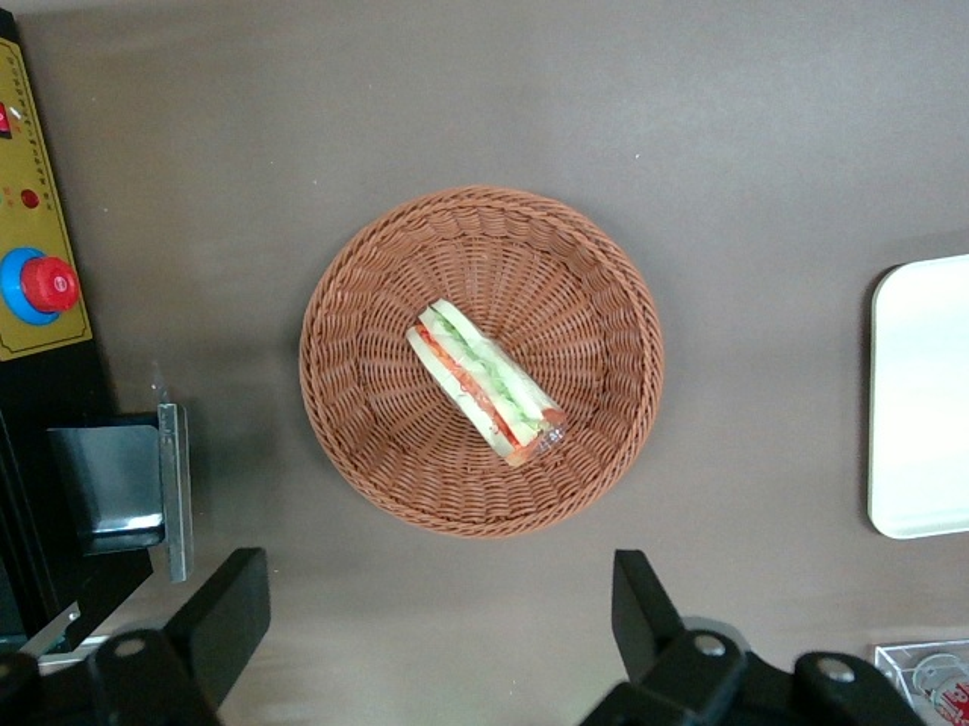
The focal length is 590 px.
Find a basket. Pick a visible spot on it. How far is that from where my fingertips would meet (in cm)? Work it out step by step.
Where the fingertips would meet: pixel (445, 558), depth ≈ 16.3 cm
Basket: pixel (606, 454), depth ≈ 50.1 cm
Ahead = object depth - fingertip depth = 50.1 - 16.3 = 33.8 cm
Right of the fingertips ≈ 11.2 cm
Down from the fingertips ≈ 1.9 cm
Total distance = √(ahead² + right² + down²) = √(33.8² + 11.2² + 1.9²) = 35.7 cm
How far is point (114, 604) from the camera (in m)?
0.51
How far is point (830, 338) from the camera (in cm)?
52.0
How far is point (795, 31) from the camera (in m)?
0.46
